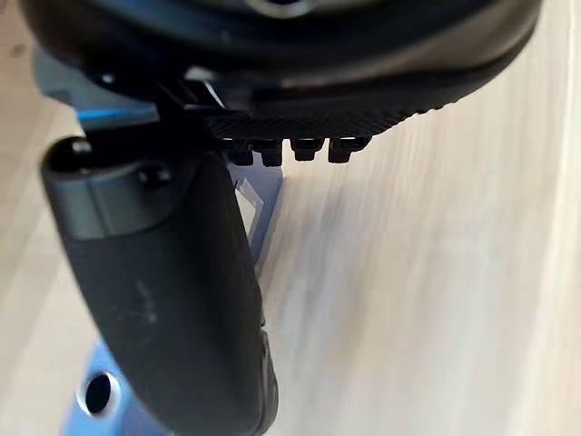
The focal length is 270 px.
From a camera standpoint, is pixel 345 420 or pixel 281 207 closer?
pixel 345 420

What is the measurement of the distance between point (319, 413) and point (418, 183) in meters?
0.15

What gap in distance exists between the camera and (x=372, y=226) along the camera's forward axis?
17.6cm

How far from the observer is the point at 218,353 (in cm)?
6.8

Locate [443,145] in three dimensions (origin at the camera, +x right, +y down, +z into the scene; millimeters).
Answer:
(92, -46, 171)

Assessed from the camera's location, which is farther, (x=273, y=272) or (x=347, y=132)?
(x=273, y=272)

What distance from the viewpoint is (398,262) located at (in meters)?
0.17

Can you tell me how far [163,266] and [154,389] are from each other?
0.04m

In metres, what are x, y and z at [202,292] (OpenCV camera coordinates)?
(-0.020, 0.016, 0.060)

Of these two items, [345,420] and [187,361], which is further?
[345,420]

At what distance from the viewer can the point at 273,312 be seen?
196mm

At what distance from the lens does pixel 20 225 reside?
1.053 feet

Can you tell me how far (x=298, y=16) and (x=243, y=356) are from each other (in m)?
0.08

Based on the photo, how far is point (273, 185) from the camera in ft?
0.68

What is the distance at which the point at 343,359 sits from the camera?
6.57 inches

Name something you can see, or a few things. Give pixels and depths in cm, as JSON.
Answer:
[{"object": "blue folder", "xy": [113, 418], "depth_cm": 11.3}]

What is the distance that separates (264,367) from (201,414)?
0.074 feet

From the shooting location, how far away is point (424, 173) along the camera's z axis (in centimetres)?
17.2
